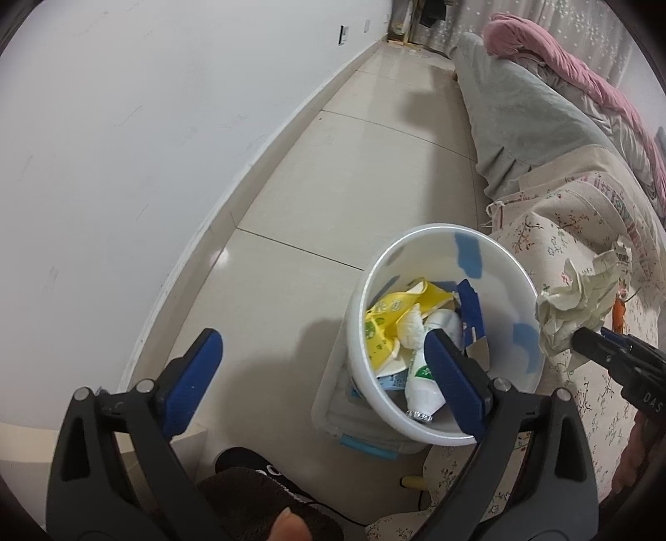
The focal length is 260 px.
* **closer to viewer point (197, 193) vs point (391, 258):** point (391, 258)
* **farther one between point (294, 404) and point (137, 329):** point (294, 404)
* **d(point (185, 387), point (160, 305)):** 374 millimeters
* **Distance (point (391, 258), point (294, 404)):** 333 millimeters
* **camera range to point (377, 469):** 342 millimeters
* **point (377, 469)–point (197, 193) distance:** 586 millimeters
* **closer to viewer point (185, 387) vs point (160, 305):** point (185, 387)
